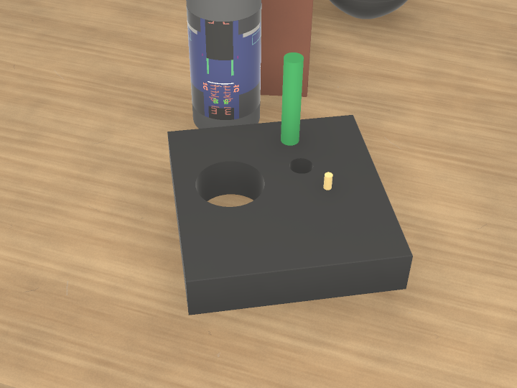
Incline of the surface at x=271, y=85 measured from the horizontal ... 90°
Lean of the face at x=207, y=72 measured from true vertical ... 0°
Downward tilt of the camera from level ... 42°
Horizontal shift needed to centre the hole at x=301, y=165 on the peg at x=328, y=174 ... 2.5 cm
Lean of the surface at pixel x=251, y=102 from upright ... 0°
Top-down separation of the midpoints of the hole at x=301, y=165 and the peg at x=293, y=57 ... 2.7 cm
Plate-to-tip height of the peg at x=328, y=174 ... 1.0 cm
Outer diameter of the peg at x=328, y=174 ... 0.5 cm
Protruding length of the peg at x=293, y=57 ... 6.1 cm
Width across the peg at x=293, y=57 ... 1.2 cm
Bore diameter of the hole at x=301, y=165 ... 1.5 cm
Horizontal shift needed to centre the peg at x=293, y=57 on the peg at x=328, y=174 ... 5.0 cm
